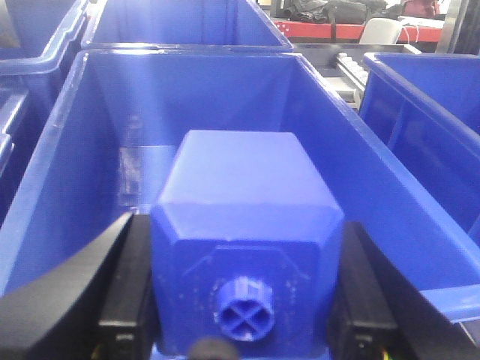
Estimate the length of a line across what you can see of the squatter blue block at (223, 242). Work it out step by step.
Real size ≈ 4.1 cm
Endpoints: (152, 241), (340, 246)
Size in pixels = √((340 − 152)² + (246 − 241)²) = 188 px
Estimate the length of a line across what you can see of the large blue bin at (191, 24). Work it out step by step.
Real size ≈ 33.9 cm
Endpoints: (90, 23), (275, 26)
Size in pixels = √((275 − 90)² + (26 − 23)²) = 185 px
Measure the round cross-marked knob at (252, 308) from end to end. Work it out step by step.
Real size ≈ 1.1 cm
Endpoints: (218, 310), (272, 308)
Size in pixels = √((272 − 218)² + (310 − 308)²) = 54 px
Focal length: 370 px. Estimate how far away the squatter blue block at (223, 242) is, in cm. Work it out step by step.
Distance from the camera = focal length × real size ÷ size in pixels = 370 × 4.1 ÷ 188 = 8.1 cm
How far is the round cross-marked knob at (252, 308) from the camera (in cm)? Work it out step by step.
Distance from the camera = focal length × real size ÷ size in pixels = 370 × 1.1 ÷ 54 = 7.5 cm
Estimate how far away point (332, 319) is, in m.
0.09
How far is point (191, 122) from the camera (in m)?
0.63
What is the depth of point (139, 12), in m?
0.94
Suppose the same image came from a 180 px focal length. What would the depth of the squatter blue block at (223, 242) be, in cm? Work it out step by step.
Distance from the camera = focal length × real size ÷ size in pixels = 180 × 4.1 ÷ 188 = 3.9 cm
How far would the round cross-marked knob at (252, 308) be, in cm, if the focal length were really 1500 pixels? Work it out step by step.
Distance from the camera = focal length × real size ÷ size in pixels = 1500 × 1.1 ÷ 54 = 30.6 cm
